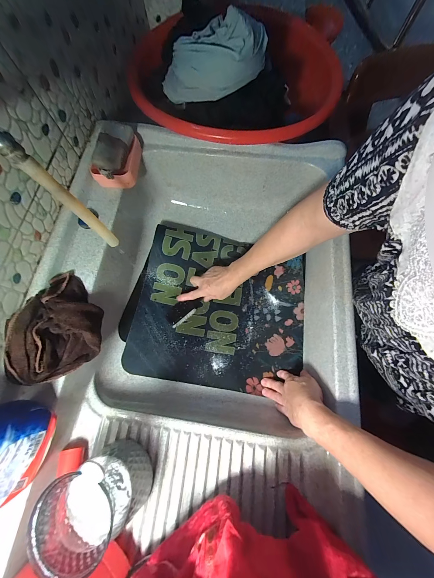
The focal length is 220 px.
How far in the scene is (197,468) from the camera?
0.371 m

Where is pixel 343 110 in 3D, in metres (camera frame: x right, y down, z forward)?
(0.408, -0.576, 0.698)

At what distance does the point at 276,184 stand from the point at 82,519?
71.4 cm

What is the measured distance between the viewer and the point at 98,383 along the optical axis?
46.2 centimetres

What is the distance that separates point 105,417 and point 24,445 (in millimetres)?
129

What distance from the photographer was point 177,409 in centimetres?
47.5

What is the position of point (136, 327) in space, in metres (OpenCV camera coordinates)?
(-0.197, 0.094, 0.543)

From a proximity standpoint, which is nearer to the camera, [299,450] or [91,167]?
[299,450]

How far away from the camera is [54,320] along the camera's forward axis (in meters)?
0.369

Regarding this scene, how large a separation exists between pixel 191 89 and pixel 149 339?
22.02 inches

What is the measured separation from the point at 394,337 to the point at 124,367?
51.0 centimetres

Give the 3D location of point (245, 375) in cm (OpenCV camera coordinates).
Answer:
(6.7, 20.3, 52.2)

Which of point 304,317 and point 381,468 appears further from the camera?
point 304,317

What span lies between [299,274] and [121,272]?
1.366ft

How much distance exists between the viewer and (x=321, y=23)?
0.613 metres

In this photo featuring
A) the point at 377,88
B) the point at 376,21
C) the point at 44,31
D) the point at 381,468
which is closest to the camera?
the point at 381,468

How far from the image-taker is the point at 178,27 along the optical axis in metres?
0.523

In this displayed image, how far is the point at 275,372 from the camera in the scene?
51.4cm

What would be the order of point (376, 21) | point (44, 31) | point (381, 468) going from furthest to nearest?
point (376, 21)
point (44, 31)
point (381, 468)

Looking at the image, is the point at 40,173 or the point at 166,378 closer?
the point at 40,173

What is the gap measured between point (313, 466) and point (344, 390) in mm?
127

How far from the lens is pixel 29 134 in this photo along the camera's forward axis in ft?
1.136

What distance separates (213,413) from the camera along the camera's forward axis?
0.472 meters
